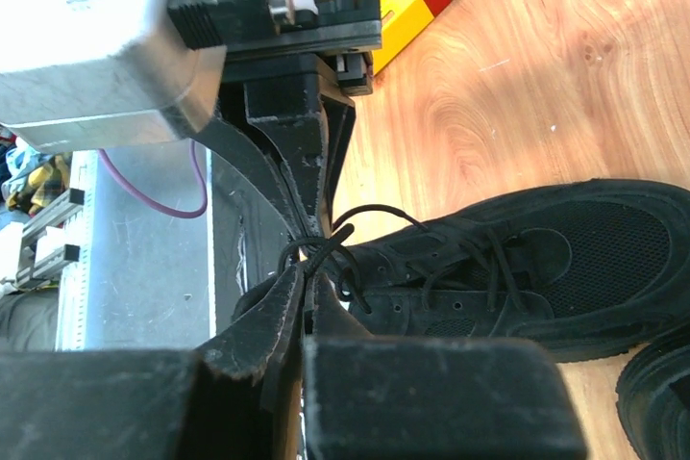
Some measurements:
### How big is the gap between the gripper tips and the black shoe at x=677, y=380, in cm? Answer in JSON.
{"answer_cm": 16.1}

